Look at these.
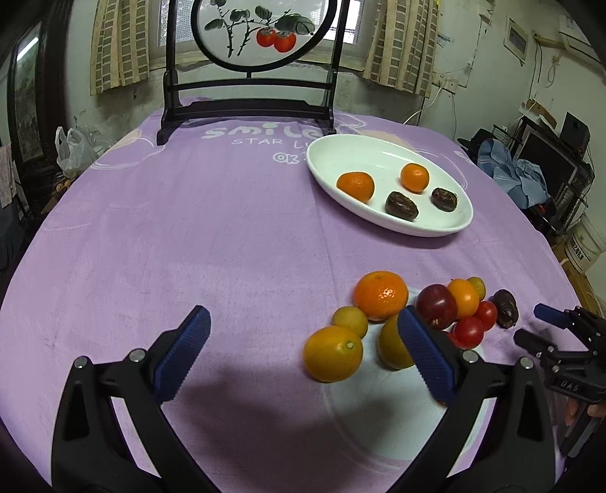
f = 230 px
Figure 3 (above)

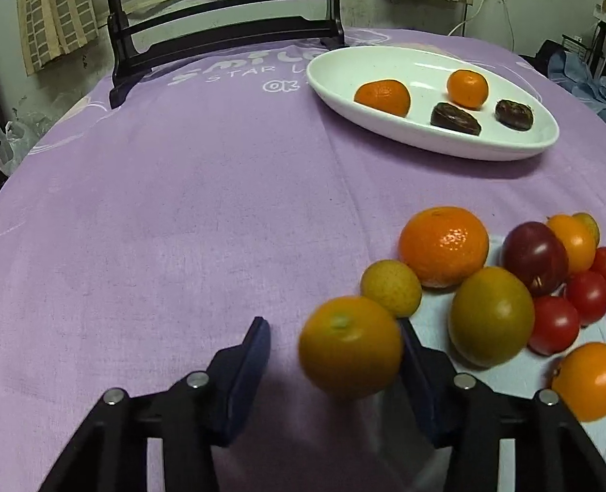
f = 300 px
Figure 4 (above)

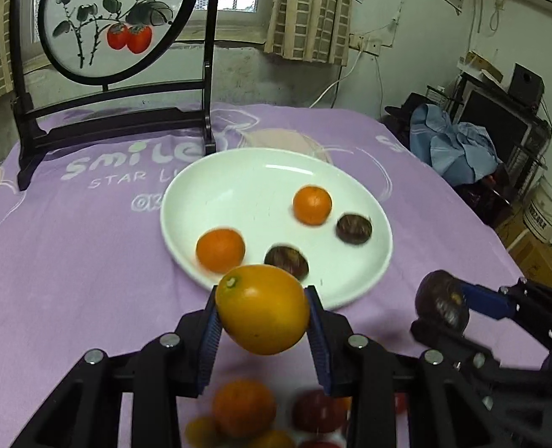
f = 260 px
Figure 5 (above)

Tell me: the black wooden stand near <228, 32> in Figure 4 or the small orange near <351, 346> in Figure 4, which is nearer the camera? the small orange
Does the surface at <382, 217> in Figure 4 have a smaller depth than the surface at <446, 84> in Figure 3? yes
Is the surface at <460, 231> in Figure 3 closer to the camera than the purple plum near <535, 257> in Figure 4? no
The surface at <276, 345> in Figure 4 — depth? approx. 12.1 cm
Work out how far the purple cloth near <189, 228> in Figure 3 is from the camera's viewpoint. approx. 21.5 cm
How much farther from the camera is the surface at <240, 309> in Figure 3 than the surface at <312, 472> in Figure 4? 8.1 cm
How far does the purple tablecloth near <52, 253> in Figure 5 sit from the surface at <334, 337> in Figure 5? approx. 29.1 cm
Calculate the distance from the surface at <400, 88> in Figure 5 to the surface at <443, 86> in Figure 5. approx. 39.3 cm
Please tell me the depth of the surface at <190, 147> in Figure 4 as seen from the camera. approx. 22.0 cm
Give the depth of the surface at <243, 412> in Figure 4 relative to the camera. approx. 7.9 cm
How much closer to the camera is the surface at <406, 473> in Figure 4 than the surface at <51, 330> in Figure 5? 6.9 cm
